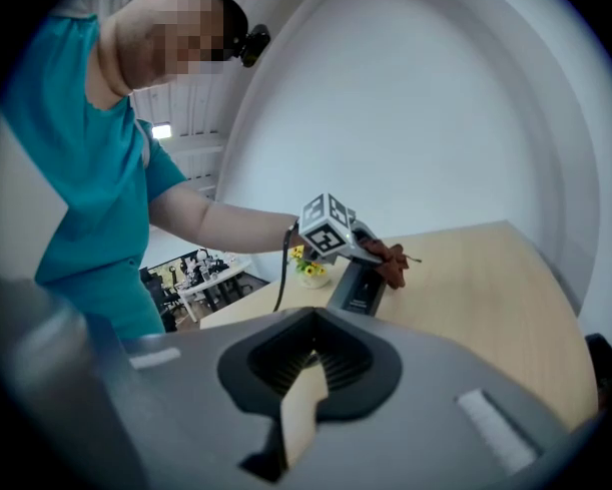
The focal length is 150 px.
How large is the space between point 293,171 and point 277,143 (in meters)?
0.341

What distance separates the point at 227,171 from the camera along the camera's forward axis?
8.268 ft

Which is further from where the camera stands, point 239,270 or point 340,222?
point 239,270

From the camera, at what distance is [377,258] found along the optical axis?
300 mm

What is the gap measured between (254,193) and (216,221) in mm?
1849

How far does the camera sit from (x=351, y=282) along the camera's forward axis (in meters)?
0.338

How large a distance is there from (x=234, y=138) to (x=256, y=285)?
2.684m

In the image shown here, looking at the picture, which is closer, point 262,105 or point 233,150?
point 262,105

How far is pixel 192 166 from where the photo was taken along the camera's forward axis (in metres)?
2.629

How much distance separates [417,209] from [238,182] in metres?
2.489

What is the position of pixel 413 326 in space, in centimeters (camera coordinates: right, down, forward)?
(20.4, 15.9, 23.6)

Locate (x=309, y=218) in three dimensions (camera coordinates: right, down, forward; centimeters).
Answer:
(0.5, -4.3, 24.8)

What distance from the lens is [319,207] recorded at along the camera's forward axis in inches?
9.47

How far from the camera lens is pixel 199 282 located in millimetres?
1425

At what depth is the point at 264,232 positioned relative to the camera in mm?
304

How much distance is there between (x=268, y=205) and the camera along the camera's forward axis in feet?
5.789

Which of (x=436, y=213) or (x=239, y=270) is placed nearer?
(x=436, y=213)

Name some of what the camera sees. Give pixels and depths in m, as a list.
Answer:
- desk phone (359, 285): 0.324 m
